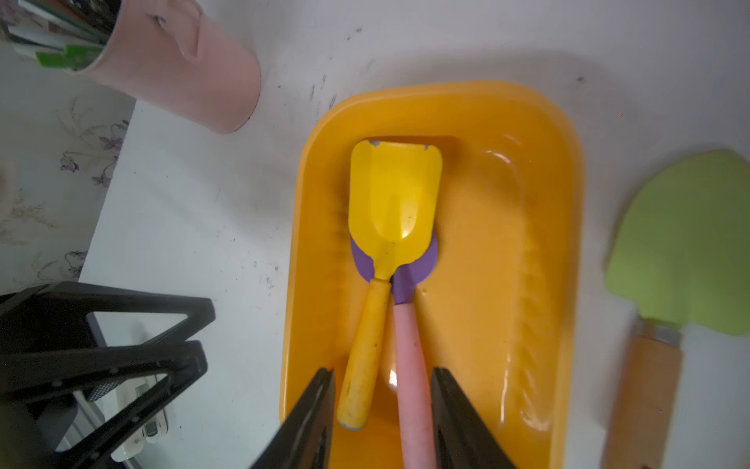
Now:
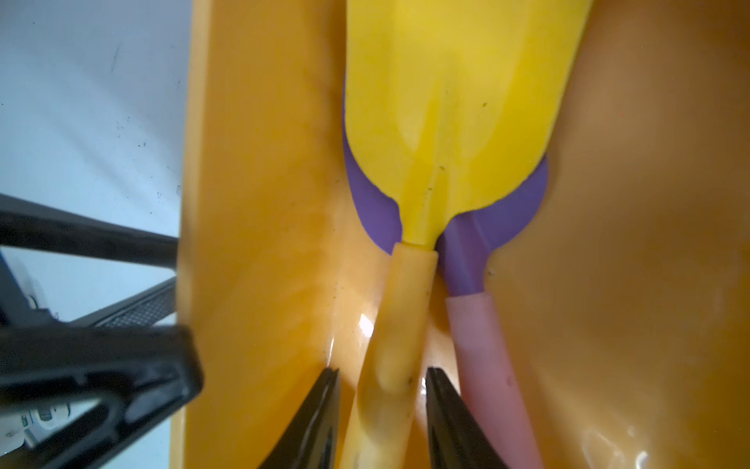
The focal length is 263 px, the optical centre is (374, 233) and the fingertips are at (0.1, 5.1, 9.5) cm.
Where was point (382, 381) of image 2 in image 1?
[364, 345]
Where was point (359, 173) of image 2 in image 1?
[355, 245]
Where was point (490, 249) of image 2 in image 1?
[415, 283]
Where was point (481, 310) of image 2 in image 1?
[406, 311]
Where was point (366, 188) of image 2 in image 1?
[359, 252]
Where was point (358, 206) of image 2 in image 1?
[355, 260]
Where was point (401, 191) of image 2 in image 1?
[374, 254]
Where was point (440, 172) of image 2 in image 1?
[392, 245]
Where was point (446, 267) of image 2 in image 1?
[394, 290]
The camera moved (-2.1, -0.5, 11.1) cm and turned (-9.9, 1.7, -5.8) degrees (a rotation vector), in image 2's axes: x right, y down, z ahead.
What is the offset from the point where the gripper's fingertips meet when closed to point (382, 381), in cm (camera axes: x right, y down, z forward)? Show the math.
In image 1: (364, 345)
Lens distortion: small
Without the rotation = (364, 345) rotated by (9.9, -1.7, 5.8) degrees = (348, 293)
Disparity in y = 293 - 381 = -88 px
Pixels from centre = 293 - 233 = 60 px
Depth = (focal length * move down - pixels from centre * move ahead) / disparity = (263 * (-0.5) - 60 * 11.1) / (-88) = (-131.5 - 666) / (-88) = -797.5 / (-88) = 9.1 cm
Right of the camera ~ 0.3 cm
Down from the camera ~ 4.8 cm
Offset = (right, down, depth) - fingertips = (0.3, 4.8, 9.1) - (0.1, 5.1, 9.5) = (0.2, -0.3, -0.4) cm
If I closed now, would that point be between the fingertips? yes
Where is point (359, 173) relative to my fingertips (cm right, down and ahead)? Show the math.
In image 1: (355, 245)
Lens distortion: small, but non-square pixels can throw off triangulation
Depth by eye ~ 10.2 cm
Right of the camera = (x - centre x) * depth / focal length = (359 - 374) * 10.2 / 263 = -0.6 cm
Down from the camera = (y - centre y) * depth / focal length = (173 - 233) * 10.2 / 263 = -2.3 cm
Offset = (right, down, depth) - fingertips = (-0.6, -2.3, 10.2) - (0.1, 5.1, 9.5) = (-0.7, -7.4, 0.7) cm
If I closed now, would that point be between the fingertips? no
